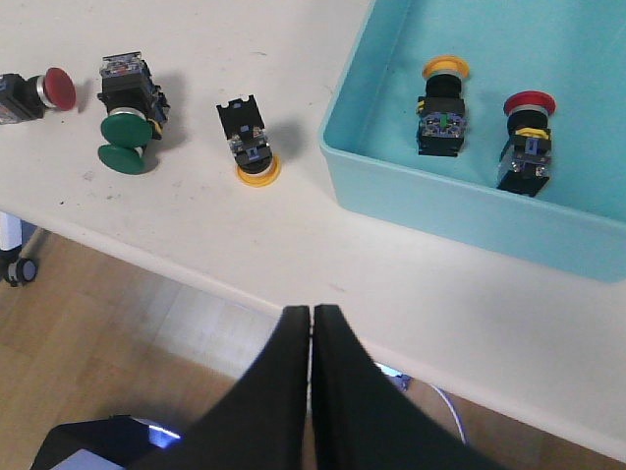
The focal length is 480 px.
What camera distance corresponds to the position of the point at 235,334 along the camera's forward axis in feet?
3.563

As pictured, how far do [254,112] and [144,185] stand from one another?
0.429ft

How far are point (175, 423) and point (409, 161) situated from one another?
0.856 m

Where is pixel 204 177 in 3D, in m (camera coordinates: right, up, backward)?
(-0.093, 0.050, -0.416)

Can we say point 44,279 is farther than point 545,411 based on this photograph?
Yes

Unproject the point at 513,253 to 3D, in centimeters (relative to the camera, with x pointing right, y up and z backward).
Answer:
(15.2, -1.4, -37.0)

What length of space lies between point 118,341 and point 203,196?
0.820 metres

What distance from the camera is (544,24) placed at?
453 millimetres

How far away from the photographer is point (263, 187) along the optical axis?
410 mm

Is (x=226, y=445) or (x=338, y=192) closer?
(x=226, y=445)

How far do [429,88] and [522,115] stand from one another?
2.98 inches

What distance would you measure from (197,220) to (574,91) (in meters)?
0.344

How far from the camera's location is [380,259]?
1.257ft

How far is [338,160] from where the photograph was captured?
31.3 centimetres

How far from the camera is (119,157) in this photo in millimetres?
392

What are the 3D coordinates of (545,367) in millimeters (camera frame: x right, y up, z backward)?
(163, -93, -346)

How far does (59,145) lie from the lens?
1.433 ft

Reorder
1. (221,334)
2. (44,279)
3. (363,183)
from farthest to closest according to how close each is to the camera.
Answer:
1. (44,279)
2. (221,334)
3. (363,183)

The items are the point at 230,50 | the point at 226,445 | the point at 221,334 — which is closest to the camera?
the point at 226,445

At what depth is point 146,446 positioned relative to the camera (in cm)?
90.1

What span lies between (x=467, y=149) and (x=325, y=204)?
12.9 centimetres

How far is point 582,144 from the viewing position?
1.334ft

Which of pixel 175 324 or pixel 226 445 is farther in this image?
pixel 175 324
